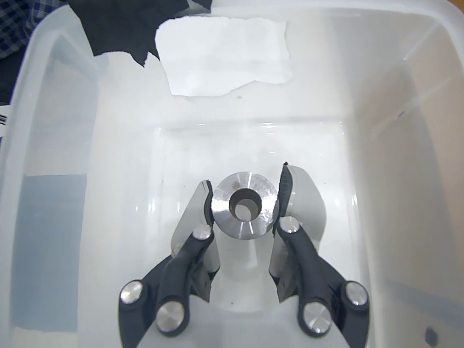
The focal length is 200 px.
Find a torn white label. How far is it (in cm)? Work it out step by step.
Pixel: (228, 57)
Endpoints: (160, 60), (286, 46)
Apparent size = sqrt((286 - 160)**2 + (60 - 46)**2) = 127 px
Physical size ~ 7.0 cm
Depth = focal length * physical size / apparent size = 200 * 7.0 / 127 = 11.0 cm
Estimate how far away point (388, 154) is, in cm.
12.6
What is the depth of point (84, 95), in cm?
10.2
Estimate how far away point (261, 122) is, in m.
0.171
